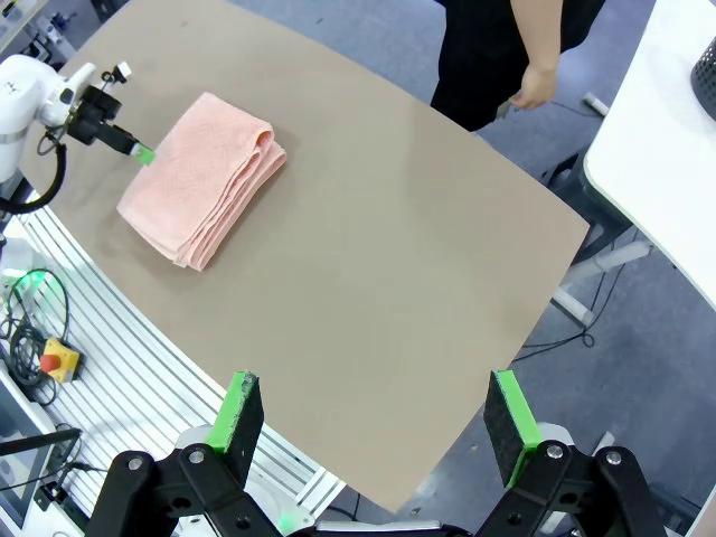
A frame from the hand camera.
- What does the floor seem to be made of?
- The floor seems to be smooth grey concrete or a similar hard coating.
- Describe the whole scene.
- A wrist camera looks down at a tan work surface with a folded pink towel on it, and black gripper jaws with green pads show at the bottom. Another robot arm, white with a black end, reaches in from the upper left above a ribbed metal frame with cables. A person in dark clothes stands at the far side, and part of a white table is on the right.
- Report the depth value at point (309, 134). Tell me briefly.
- Somewhere near 0.675 m.
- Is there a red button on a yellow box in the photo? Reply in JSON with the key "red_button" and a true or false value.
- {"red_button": true}
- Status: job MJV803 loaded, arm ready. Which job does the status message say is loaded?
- The loaded job is MJV803.
